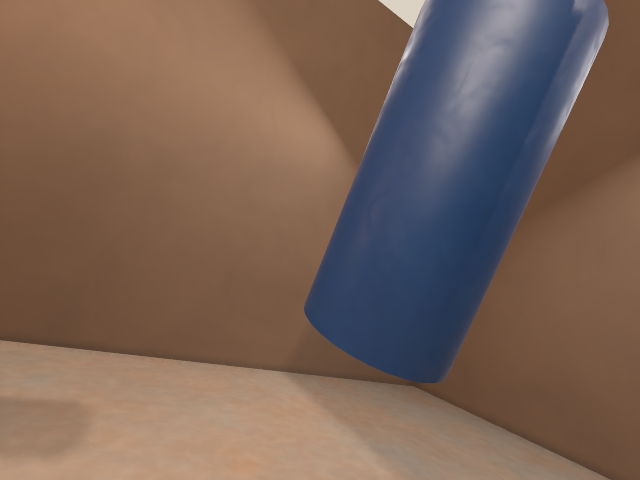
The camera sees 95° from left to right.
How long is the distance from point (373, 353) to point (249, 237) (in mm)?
1494

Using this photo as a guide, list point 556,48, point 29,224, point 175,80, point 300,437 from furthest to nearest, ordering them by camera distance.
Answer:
point 175,80
point 29,224
point 300,437
point 556,48

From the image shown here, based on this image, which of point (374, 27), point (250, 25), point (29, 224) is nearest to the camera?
point (29, 224)

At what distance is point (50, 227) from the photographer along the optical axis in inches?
50.87

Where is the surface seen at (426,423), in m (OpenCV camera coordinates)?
(0.493, 0.850, 1.368)

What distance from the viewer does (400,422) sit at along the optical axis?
1300mm

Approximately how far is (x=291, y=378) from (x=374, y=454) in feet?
2.45

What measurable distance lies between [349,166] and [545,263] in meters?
1.29

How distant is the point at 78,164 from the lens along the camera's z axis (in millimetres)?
1357

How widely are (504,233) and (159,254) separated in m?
1.55

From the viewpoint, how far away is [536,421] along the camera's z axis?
4.783ft

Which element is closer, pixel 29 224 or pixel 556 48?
pixel 556 48

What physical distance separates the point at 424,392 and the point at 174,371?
1605 millimetres

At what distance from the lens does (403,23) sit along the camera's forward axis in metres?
2.43

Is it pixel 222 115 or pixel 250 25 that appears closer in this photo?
pixel 222 115

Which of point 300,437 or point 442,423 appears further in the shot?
point 442,423

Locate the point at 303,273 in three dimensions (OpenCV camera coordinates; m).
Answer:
(-0.102, 0.207, 1.823)

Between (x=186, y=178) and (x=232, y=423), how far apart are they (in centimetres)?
118.4

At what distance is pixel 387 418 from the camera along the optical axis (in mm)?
1314

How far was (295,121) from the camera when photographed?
6.204 ft

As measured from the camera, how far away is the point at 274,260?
5.725 ft

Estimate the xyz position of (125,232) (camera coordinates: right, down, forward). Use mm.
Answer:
(-934, -36, 1417)

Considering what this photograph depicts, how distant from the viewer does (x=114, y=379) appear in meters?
1.06
